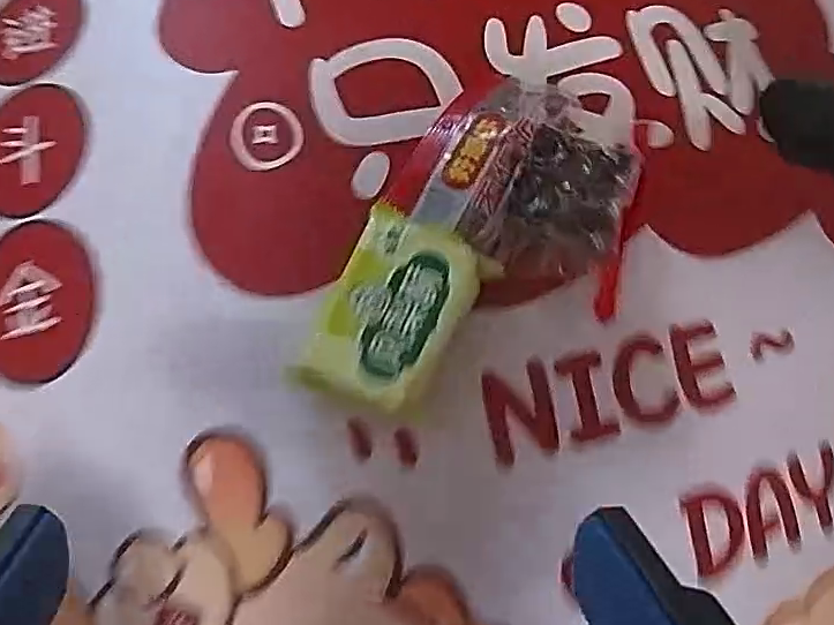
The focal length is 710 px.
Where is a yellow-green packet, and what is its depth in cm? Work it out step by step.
Pixel: (408, 280)
Edge pixels: (347, 398), (437, 227)
Size in pixels = √((437 − 347)² + (398 − 227)²) = 193 px
Real size ≈ 6.3 cm
Depth = focal length × real size ÷ size in pixels = 710 × 6.3 ÷ 193 = 23.2 cm
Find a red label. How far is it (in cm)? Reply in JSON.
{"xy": [30, 145], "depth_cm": 27.1}
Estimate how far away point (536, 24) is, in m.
0.272
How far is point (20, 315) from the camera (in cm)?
24.9
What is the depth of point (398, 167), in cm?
25.5
